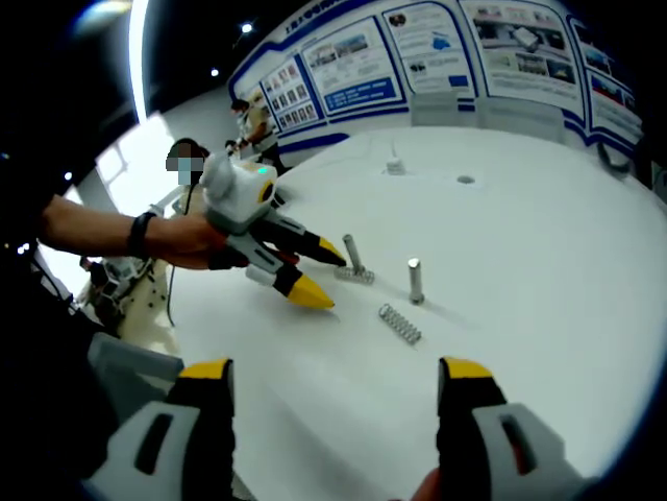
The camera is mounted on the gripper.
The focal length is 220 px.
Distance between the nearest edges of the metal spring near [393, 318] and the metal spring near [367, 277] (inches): 2.0 inches
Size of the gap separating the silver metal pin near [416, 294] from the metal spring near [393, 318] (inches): 0.8 inches
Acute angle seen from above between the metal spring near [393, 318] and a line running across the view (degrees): 58 degrees
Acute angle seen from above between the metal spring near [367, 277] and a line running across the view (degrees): 28 degrees
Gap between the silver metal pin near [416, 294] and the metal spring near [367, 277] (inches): 2.3 inches
